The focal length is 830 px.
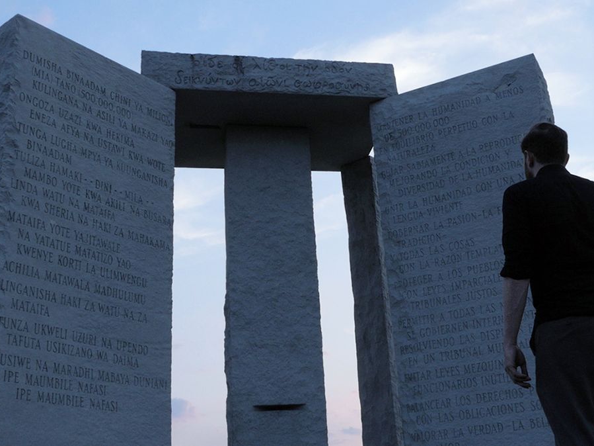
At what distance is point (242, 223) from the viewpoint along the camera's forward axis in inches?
347

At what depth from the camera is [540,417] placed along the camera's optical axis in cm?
709

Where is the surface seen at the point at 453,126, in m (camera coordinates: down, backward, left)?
(-0.96, -8.23, -1.56)

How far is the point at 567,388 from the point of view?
2.75 meters

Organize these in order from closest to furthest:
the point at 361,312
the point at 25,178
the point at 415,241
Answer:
the point at 25,178 → the point at 415,241 → the point at 361,312

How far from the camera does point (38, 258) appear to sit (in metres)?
6.54

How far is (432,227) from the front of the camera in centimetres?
802

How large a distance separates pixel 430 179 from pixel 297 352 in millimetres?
2205

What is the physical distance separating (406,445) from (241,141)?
372cm

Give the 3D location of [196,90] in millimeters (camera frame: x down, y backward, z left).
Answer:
(-1348, -8559, 1026)

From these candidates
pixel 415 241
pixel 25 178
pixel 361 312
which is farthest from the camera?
pixel 361 312

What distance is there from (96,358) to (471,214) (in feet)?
11.9

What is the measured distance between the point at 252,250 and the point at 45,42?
2912 millimetres

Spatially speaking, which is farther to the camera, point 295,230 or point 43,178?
point 295,230

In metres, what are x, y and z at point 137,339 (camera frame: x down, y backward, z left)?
(1.00, -7.16, 1.36)

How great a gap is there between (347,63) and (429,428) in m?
3.91

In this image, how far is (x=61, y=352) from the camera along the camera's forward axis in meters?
6.48

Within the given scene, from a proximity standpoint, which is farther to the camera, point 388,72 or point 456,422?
point 388,72

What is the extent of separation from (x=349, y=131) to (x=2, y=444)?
5277mm

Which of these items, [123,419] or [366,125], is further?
[366,125]

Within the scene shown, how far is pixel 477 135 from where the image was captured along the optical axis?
8081 millimetres

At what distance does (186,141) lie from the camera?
31.6 feet

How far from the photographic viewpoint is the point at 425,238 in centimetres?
803
